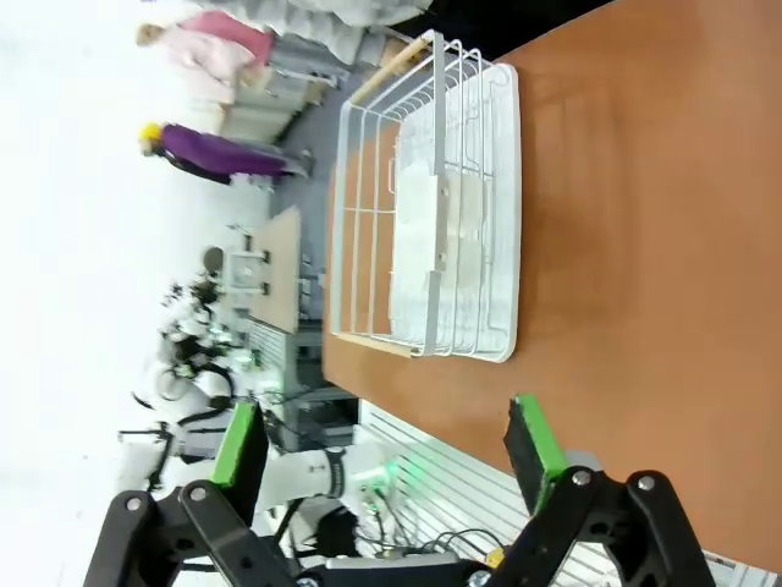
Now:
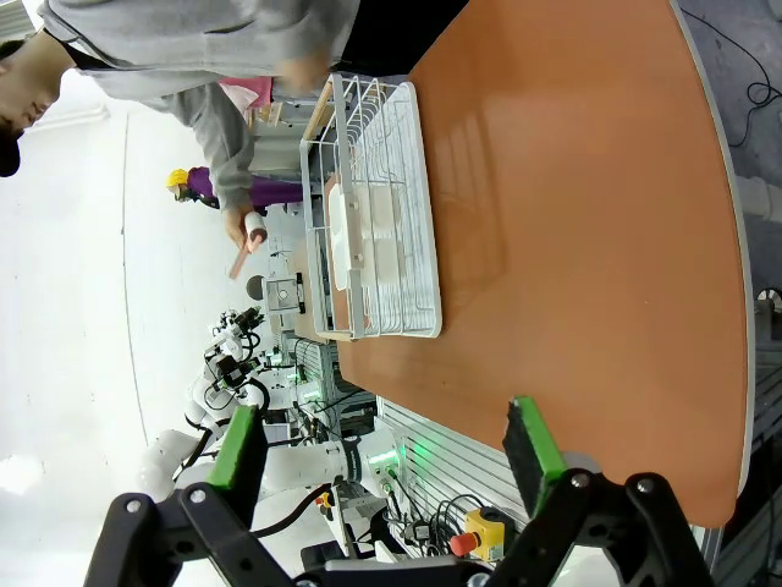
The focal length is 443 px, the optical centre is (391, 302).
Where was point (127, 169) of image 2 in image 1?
[99, 114]
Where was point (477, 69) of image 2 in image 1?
[618, 70]
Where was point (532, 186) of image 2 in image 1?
[686, 219]
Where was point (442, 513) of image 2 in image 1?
[441, 544]
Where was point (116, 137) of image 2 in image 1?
[94, 79]
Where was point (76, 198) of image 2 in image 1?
[41, 137]
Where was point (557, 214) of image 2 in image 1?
[718, 258]
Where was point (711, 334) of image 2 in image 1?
out of view
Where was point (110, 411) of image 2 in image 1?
[45, 368]
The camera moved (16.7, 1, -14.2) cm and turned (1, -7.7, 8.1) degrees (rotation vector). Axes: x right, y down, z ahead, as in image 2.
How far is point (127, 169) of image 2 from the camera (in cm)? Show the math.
In image 1: (99, 114)
Lens distortion: too large to triangulate
Depth by eye: about 427.6 cm
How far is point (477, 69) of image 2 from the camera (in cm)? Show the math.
In image 1: (618, 70)
Lens distortion: too large to triangulate
Depth by eye: about 53.7 cm
